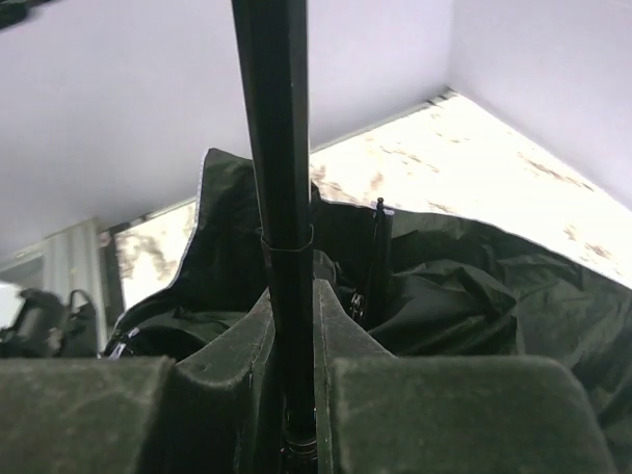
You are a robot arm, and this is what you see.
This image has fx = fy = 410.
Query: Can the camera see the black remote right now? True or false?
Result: false
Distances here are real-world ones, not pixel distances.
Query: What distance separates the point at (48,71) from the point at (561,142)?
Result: 77.0 centimeters
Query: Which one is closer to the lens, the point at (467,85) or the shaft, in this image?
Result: the shaft
